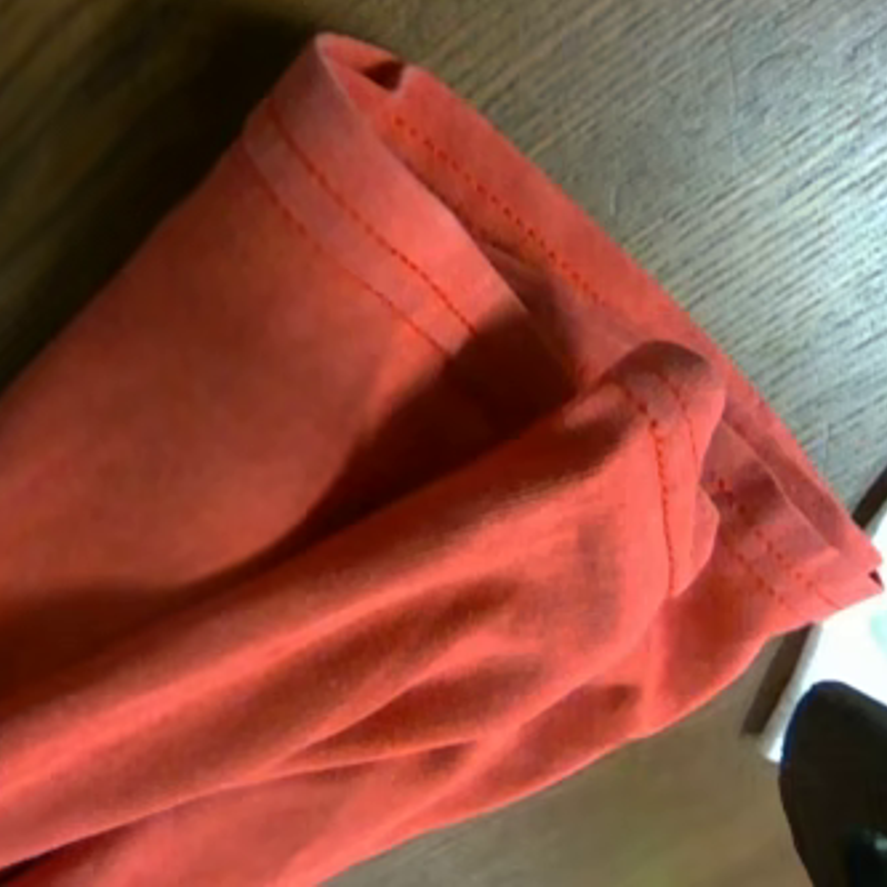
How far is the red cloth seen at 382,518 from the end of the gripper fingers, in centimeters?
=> 5.3 cm.
